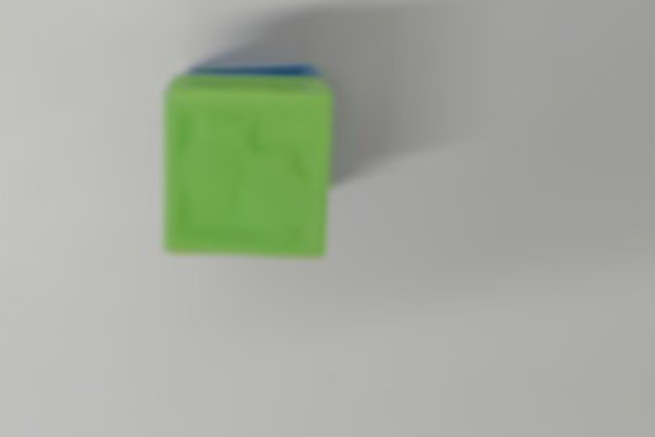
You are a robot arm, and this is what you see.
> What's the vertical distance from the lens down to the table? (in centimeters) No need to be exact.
44 centimetres
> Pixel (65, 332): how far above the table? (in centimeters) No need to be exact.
0 centimetres
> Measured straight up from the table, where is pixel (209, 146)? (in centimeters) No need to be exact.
10 centimetres
